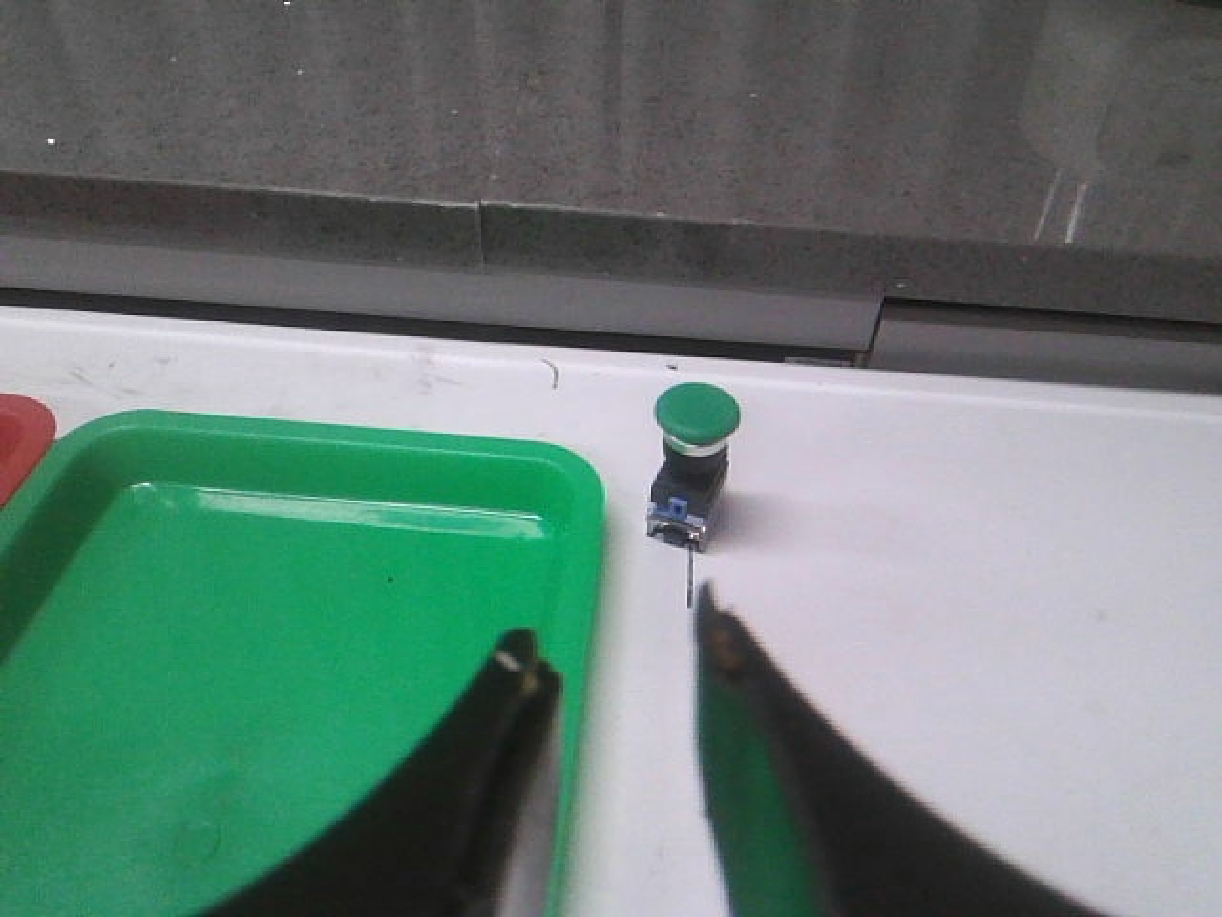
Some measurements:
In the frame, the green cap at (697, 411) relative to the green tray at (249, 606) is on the right.
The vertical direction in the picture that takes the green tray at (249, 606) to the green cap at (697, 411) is up.
